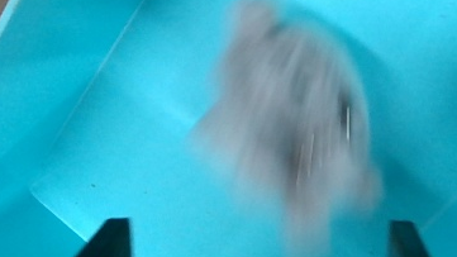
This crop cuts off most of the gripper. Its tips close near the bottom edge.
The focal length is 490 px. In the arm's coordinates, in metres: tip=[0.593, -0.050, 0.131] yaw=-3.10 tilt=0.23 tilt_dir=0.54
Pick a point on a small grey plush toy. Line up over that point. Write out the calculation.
Small grey plush toy: pixel (284, 125)
Where the gripper would land: (311, 140)
Gap right in the image ≈ -0.016 m
Gap up in the image ≈ 0.007 m
Image right, in the arm's axes = (cos(yaw), sin(yaw)) = (cos(-3.10), sin(-3.10)) = (-0.999, -0.042)
Image up, in the arm's axes = (-sin(yaw), cos(yaw)) = (0.042, -0.999)
Move = gap right × image right + gap up × image up = -0.016 × (-0.999, -0.042) + 0.007 × (0.042, -0.999) = (0.016, -0.006) m
Goal = tip + move = (0.593, -0.050) + (0.016, -0.006) = (0.609, -0.056) m
Distance to move = √(0.016² + (-0.006)²) = 0.017 m
Lined up to begin with (within 0.02 m)? 0.017 < 0.02, so yes
